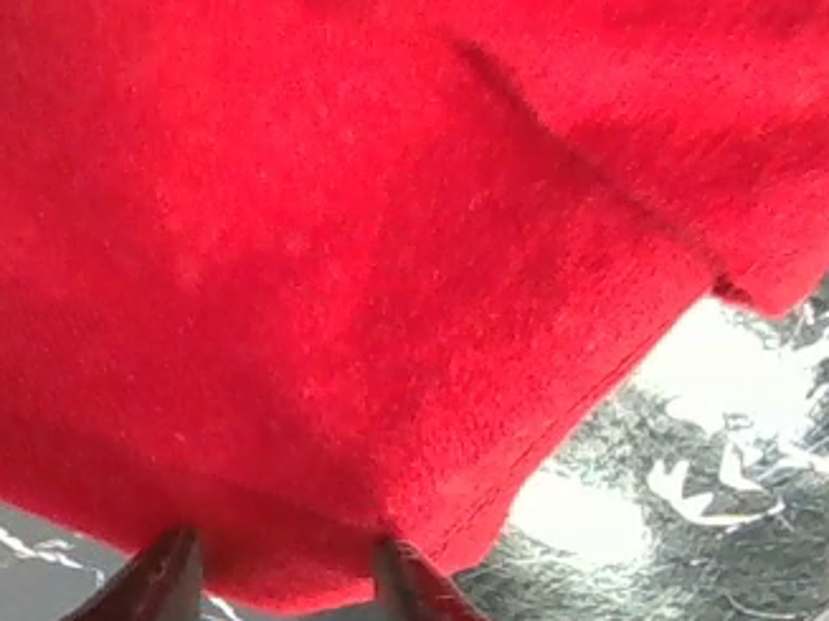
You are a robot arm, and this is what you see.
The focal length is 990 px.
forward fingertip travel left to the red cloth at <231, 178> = 1.8 cm
